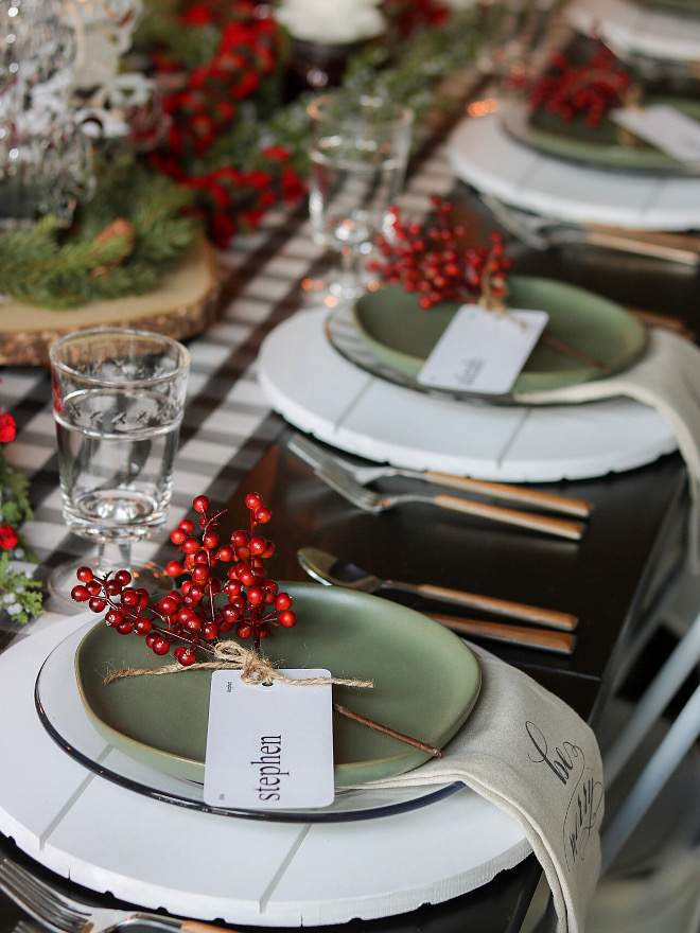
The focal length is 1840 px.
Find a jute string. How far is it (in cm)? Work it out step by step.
Pixel: (237, 662)
Opposite edges: (109, 674), (372, 681)
Apparent span = √((372 - 109)² + (681 - 674)²) = 263 px
Real span ≈ 13.0 cm
Distance = focal length × real span / apparent span = 1840 × 13.0 / 263 = 91.0 cm
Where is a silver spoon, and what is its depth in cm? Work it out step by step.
Pixel: (441, 594)
Opposite edges: (299, 562), (575, 623)
Apparent span = √((575 - 299)² + (623 - 562)²) = 283 px
Real span ≈ 16.5 cm
Distance = focal length × real span / apparent span = 1840 × 16.5 / 283 = 107.3 cm
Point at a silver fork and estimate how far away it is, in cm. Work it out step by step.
Pixel: (440, 478)
Opposite edges: (287, 446), (589, 510)
Apparent span = √((589 - 287)² + (510 - 446)²) = 309 px
Real span ≈ 19.9 cm
Distance = focal length × real span / apparent span = 1840 × 19.9 / 309 = 118.5 cm
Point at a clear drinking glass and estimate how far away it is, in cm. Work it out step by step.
Pixel: (117, 442)
Opposite edges: (72, 603), (123, 328)
Apparent span = √((123 - 72)² + (603 - 328)²) = 280 px
Real span ≈ 16.3 cm
Distance = focal length × real span / apparent span = 1840 × 16.3 / 280 = 107.1 cm
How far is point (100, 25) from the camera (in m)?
1.43
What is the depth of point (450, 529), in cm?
115.7
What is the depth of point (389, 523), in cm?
115.9
